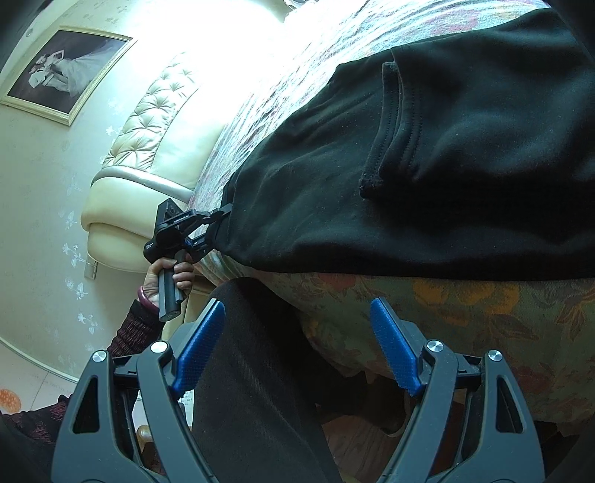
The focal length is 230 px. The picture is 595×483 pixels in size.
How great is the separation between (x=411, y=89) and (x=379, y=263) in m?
0.123

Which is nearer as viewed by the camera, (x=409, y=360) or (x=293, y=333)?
(x=409, y=360)

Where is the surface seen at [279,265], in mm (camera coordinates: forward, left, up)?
(210, 15, -23)

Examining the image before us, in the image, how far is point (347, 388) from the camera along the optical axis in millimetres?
332

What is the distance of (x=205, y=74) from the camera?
107.1 centimetres

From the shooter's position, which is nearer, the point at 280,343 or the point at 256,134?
the point at 280,343

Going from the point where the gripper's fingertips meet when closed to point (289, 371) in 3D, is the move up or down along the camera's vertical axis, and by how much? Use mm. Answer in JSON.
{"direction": "down", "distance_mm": 135}

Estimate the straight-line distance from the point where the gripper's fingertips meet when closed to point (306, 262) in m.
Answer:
0.053

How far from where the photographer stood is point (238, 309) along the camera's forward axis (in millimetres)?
308

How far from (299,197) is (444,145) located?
0.142 m

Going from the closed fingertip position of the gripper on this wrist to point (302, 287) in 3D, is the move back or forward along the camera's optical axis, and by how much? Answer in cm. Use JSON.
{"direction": "forward", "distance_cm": 10.2}

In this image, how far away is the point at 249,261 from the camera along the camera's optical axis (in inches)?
10.46

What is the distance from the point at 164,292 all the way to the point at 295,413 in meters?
0.270

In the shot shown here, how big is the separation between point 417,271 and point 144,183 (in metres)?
1.136

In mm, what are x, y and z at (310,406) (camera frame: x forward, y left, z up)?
(237, -19, -215)

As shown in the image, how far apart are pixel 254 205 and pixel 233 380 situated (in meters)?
0.219

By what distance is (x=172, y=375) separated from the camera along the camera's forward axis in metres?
0.061

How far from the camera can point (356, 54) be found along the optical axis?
251 millimetres

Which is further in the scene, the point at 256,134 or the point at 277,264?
the point at 256,134

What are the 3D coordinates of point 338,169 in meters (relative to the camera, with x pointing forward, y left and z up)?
(0.179, -0.036, 0.058)

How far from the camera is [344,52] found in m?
0.290

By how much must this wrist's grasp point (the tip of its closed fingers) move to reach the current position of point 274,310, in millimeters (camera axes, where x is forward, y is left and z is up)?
(194, 32, -67)

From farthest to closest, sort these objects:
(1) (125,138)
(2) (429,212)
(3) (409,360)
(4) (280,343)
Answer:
(1) (125,138)
(4) (280,343)
(2) (429,212)
(3) (409,360)

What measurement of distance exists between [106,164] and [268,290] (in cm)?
118.3

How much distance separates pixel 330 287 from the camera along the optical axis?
19.3 centimetres

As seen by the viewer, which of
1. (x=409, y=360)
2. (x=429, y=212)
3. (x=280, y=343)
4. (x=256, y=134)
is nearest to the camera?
(x=409, y=360)

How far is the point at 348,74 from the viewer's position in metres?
0.202
